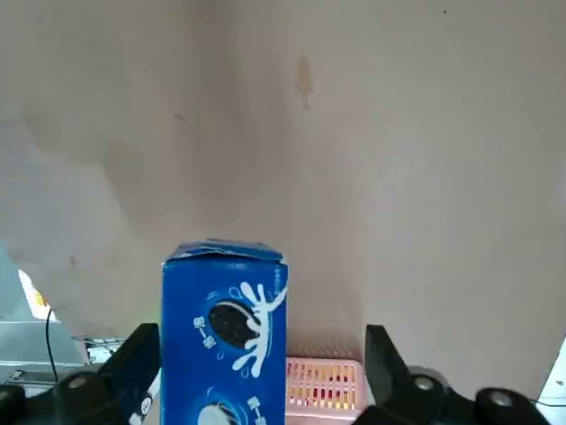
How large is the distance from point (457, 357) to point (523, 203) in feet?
1.338

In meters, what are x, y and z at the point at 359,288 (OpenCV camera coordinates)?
(0.155, 0.154, 0.705)

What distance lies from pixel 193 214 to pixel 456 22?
19.96 inches

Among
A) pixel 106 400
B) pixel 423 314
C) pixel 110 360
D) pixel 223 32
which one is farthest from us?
pixel 423 314

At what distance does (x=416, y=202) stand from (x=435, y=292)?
0.705ft

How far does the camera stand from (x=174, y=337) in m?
0.136

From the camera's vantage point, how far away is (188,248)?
143 millimetres

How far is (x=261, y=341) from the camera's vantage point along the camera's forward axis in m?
0.134

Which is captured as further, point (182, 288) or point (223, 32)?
point (223, 32)

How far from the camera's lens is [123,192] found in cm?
65.3

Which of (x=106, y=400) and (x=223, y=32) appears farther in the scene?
(x=223, y=32)

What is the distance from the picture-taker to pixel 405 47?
1.508 ft

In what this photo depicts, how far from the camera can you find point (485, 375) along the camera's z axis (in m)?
0.797

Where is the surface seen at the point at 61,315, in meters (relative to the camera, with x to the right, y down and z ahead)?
(-0.574, 0.267, 0.894)

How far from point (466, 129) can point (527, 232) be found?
0.227 m

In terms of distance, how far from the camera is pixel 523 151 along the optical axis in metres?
0.512

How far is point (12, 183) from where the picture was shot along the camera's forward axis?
67.7 cm

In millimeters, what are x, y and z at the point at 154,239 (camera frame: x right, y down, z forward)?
(-261, 54, 706)

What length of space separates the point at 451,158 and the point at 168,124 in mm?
448

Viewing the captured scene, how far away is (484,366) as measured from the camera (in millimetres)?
778

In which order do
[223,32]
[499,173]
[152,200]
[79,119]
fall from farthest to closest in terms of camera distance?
[152,200]
[79,119]
[499,173]
[223,32]

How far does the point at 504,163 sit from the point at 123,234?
2.286 feet
